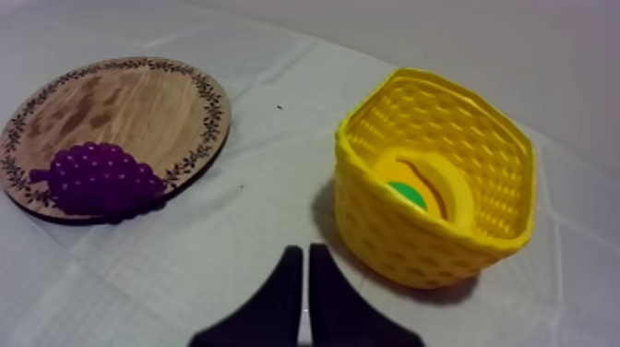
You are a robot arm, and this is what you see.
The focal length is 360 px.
(1) How far off is the spot at (372, 242) from whoever took this picture?
Solution: 267 mm.
(2) Does the camera see the spot at (91, 278) at a greater distance than the spot at (20, 177)?
Solution: No.
(3) Camera-to-spot at (199, 286) range?
Solution: 262 mm.
(4) What is the Euclidean distance between the spot at (262, 77) and the spot at (184, 88)?
Solution: 114 mm.
